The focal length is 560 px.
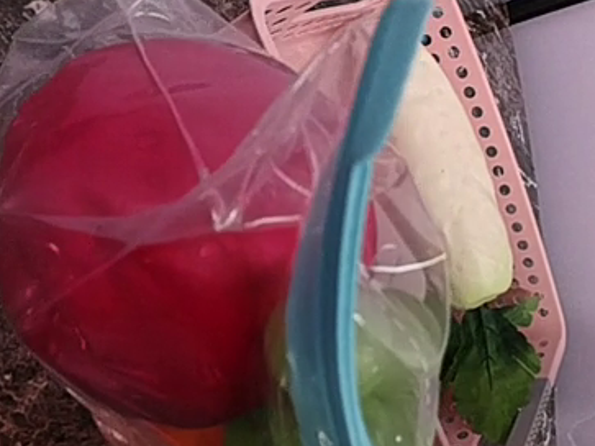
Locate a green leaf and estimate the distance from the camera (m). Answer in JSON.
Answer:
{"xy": [490, 368], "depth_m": 0.346}

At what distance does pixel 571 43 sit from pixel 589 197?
0.811 feet

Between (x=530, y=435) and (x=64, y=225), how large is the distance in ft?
1.03

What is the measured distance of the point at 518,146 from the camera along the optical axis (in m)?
0.65

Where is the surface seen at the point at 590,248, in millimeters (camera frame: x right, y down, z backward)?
(387, 31, -674)

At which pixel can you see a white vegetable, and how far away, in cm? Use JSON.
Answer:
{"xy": [459, 202], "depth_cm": 32.3}

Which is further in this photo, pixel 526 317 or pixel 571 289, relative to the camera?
pixel 571 289

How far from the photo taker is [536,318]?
0.40 metres

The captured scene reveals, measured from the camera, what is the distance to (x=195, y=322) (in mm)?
99

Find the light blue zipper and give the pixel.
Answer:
(341, 295)

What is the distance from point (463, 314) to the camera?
359 mm

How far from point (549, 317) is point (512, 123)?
322mm

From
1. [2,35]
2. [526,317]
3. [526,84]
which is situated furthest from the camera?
[526,84]

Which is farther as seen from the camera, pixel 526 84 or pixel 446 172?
pixel 526 84

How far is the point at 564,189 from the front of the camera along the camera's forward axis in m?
0.72

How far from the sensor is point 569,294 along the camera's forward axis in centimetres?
68.1

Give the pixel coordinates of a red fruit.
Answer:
[138,220]

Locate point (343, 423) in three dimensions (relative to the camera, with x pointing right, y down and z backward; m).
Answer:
(0.007, 0.030, -0.080)

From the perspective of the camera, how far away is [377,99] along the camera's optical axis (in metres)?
0.07

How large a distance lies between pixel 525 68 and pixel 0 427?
2.726 ft

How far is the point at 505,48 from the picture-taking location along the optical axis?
694 millimetres
